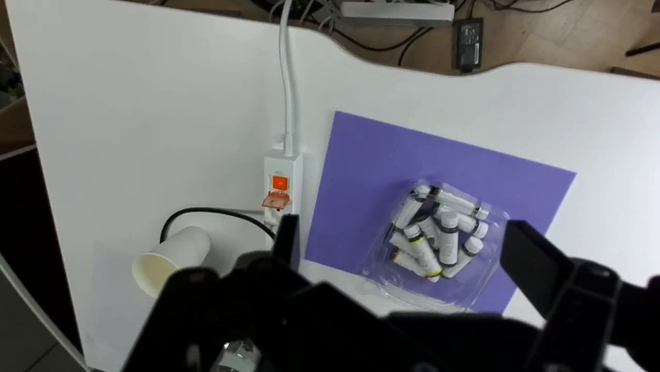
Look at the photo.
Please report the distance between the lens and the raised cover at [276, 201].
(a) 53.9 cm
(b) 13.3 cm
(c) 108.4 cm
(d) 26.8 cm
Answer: (a) 53.9 cm
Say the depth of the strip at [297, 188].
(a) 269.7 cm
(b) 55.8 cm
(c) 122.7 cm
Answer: (b) 55.8 cm
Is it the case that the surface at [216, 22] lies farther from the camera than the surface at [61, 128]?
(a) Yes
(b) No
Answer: (b) No
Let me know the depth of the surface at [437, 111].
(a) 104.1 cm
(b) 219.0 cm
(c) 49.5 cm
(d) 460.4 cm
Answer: (c) 49.5 cm
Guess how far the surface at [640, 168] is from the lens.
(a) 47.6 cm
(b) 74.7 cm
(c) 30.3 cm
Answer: (a) 47.6 cm
